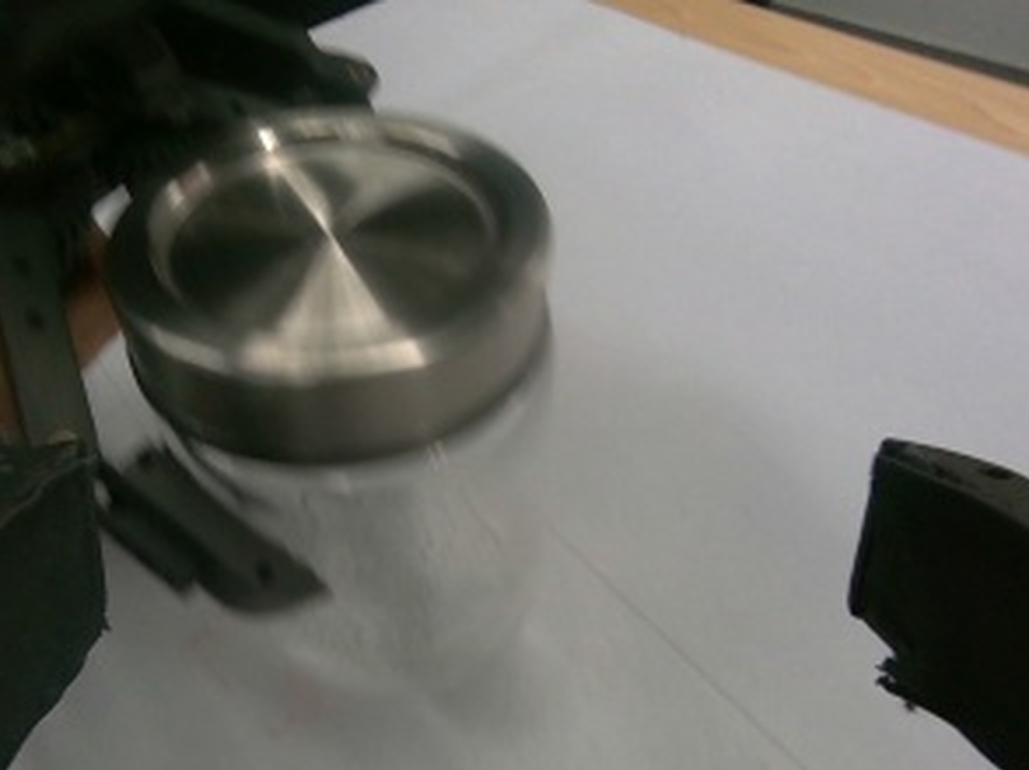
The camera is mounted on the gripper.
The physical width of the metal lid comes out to 6 centimeters.
